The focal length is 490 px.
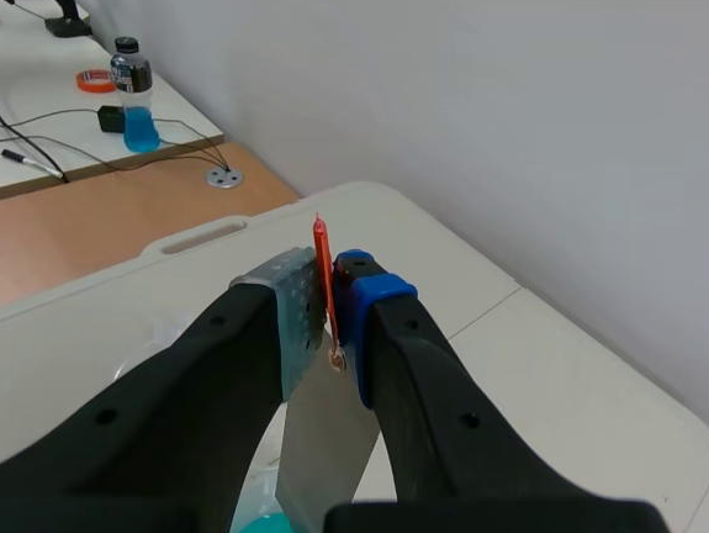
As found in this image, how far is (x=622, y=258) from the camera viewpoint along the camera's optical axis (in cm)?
55.3

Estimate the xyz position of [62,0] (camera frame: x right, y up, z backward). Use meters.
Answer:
(-0.826, 0.752, -1.370)

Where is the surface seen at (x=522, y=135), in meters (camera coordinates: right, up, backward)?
(0.209, 0.164, -0.589)

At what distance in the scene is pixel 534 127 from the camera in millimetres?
572

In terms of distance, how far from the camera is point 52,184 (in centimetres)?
93.5

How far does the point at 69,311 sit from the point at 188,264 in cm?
12.0

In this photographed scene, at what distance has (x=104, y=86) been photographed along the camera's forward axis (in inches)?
46.60

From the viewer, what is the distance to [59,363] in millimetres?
428

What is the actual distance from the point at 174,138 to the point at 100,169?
173mm

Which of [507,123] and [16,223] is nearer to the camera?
[507,123]

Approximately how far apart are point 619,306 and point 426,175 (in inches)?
12.88

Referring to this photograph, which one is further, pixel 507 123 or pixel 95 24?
pixel 95 24

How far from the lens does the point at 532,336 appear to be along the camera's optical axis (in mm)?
527

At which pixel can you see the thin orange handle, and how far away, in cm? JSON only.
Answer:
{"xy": [326, 288], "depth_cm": 12.7}

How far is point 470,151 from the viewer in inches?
25.86

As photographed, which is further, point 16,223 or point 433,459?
point 16,223

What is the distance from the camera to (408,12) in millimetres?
640

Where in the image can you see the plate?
(322,459)

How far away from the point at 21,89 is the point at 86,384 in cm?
103.6
